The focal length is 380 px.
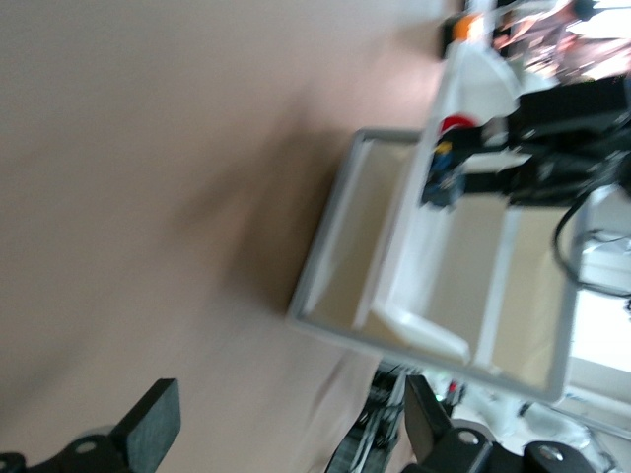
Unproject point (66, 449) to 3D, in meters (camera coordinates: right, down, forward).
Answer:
(-0.068, 0.057, 0.103)

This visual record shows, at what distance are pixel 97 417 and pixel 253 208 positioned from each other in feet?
0.676

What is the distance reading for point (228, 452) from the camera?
0.412 m

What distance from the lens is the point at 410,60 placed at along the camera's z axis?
66.9 cm

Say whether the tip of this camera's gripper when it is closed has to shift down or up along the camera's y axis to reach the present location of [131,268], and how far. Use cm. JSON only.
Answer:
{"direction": "up", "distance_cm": 4.3}

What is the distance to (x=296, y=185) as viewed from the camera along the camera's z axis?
424 millimetres

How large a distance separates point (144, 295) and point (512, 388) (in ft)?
1.103

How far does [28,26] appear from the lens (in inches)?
7.23

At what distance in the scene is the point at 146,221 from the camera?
0.865 feet

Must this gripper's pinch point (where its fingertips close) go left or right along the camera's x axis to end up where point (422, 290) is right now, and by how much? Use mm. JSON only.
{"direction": "right", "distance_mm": 124}

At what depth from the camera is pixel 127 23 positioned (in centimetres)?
22.4

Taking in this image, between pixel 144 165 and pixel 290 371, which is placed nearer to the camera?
pixel 144 165

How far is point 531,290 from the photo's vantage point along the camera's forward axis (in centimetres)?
39.4

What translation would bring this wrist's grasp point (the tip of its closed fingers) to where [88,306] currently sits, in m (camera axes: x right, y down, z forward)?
(-0.135, -0.021, 0.075)

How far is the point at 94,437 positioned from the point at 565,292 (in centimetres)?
40.7

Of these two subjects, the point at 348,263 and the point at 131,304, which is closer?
the point at 131,304

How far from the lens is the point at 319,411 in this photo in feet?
2.063

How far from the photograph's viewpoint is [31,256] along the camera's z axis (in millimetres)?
204

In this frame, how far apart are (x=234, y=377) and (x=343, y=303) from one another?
6.14 inches

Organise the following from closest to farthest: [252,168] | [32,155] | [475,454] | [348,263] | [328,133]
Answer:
[475,454] → [32,155] → [252,168] → [328,133] → [348,263]

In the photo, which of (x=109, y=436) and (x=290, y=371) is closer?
(x=109, y=436)

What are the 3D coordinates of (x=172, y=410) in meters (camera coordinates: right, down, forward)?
(-0.055, 0.064, 0.143)

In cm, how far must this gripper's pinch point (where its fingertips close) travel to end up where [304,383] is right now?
41.2

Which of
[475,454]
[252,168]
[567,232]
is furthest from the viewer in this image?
[567,232]

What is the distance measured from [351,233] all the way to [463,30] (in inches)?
22.13

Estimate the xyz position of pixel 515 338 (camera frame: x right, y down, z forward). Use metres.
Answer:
(0.197, 0.098, 0.381)
